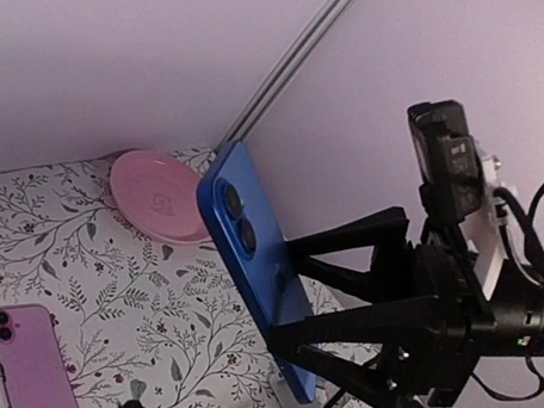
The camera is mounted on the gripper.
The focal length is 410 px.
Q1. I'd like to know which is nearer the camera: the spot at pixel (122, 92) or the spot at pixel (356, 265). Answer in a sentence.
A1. Of the spot at pixel (122, 92) and the spot at pixel (356, 265), the camera is closer to the spot at pixel (122, 92).

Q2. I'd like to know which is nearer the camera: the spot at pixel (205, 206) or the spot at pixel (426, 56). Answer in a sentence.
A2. Of the spot at pixel (205, 206) and the spot at pixel (426, 56), the camera is closer to the spot at pixel (205, 206).

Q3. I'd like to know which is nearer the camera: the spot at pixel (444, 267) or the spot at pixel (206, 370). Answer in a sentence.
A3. Of the spot at pixel (444, 267) and the spot at pixel (206, 370), the camera is closer to the spot at pixel (444, 267).

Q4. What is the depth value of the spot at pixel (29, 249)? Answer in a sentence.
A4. Along the camera's viewing axis, the spot at pixel (29, 249) is 440 mm out.

